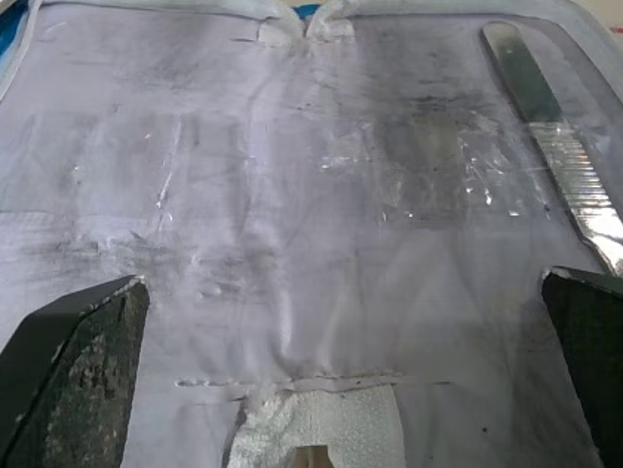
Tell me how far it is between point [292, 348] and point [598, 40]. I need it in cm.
13.0 cm.
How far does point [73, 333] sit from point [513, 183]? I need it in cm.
9.7 cm.
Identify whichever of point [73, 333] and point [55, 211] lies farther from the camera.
Point [55, 211].
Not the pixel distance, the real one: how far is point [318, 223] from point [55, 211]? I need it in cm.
5.4 cm.
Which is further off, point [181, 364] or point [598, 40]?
Point [598, 40].
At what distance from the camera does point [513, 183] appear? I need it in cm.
12.8 cm.
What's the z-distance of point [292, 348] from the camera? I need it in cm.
10.1 cm.
